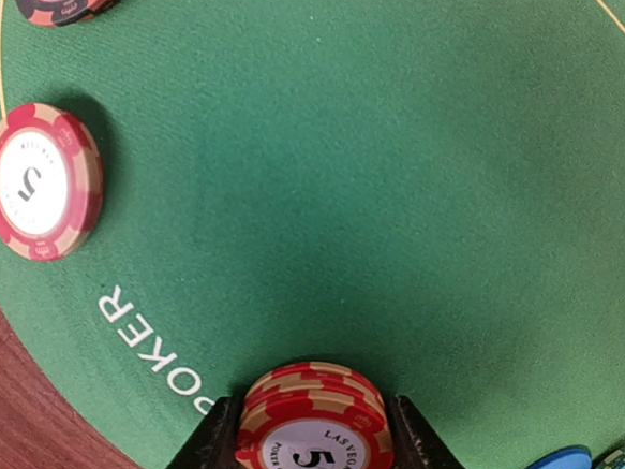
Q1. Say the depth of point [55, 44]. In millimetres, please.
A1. 72 millimetres

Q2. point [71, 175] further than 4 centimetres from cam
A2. yes

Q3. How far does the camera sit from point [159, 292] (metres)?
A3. 0.087 metres

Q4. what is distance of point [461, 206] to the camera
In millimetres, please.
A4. 82 millimetres

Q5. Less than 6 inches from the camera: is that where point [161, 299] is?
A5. yes

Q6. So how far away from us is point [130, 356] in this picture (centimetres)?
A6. 9.2 centimetres

